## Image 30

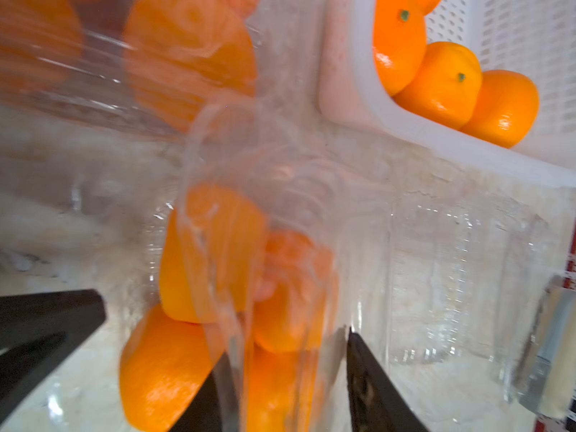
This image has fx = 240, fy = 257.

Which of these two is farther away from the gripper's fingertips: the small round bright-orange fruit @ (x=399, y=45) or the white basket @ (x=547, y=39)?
the white basket
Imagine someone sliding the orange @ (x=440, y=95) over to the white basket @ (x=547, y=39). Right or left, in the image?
right
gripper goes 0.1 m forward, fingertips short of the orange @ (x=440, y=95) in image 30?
yes
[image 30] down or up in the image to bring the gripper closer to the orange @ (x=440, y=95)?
up
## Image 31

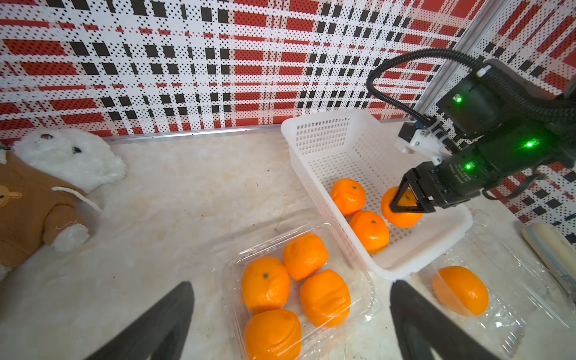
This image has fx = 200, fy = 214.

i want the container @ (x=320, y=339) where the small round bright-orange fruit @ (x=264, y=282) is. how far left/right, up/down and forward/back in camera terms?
left 0.082 m; up 0.090 m; back 0.021 m
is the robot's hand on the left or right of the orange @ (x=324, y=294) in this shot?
left
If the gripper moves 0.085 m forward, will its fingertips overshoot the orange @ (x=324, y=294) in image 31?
no
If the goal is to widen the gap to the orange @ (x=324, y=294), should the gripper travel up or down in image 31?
up
